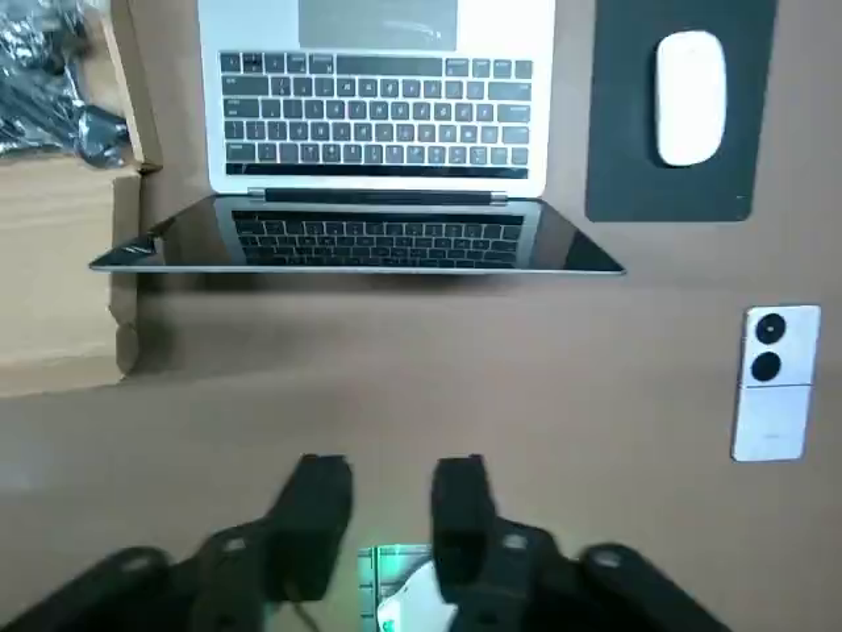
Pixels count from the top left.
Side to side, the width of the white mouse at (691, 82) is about 61 millimetres.
